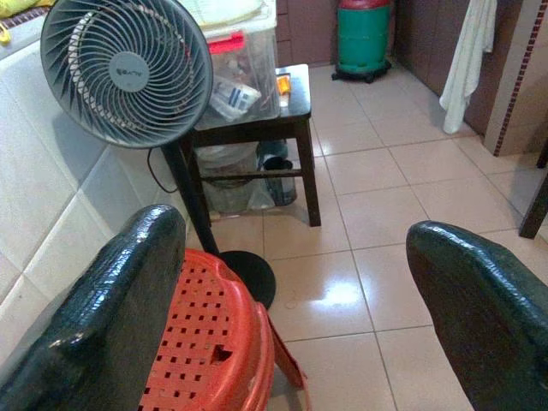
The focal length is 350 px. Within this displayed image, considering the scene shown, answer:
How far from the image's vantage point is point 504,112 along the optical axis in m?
1.207

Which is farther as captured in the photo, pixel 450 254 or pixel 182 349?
pixel 182 349

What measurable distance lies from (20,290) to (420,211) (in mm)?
1058

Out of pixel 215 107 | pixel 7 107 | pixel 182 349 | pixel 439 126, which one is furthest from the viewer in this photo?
pixel 439 126

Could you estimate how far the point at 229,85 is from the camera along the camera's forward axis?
864mm

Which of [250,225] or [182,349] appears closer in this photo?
[182,349]

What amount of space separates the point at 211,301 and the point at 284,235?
2.284ft

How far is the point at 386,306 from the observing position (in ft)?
2.972

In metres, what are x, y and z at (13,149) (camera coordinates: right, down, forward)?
(-0.401, -0.082, 0.526)

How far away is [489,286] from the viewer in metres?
0.068

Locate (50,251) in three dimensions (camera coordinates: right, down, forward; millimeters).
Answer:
(-369, 78, 562)

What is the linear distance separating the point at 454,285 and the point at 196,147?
96.4cm

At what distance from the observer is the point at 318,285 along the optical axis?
3.213ft

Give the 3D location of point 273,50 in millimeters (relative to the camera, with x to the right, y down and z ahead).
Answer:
(-9, -371, 841)

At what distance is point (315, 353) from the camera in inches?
33.35

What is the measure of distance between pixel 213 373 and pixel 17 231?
14.32 inches

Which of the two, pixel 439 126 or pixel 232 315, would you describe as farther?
pixel 439 126

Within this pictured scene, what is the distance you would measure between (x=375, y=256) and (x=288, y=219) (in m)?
0.320

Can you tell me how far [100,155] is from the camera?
2.409ft

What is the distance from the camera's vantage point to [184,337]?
16.69 inches

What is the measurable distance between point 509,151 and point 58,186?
1419 millimetres

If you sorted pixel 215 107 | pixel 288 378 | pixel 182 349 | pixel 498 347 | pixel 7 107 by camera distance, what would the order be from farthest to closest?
pixel 215 107 → pixel 288 378 → pixel 7 107 → pixel 182 349 → pixel 498 347

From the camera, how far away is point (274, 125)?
923mm
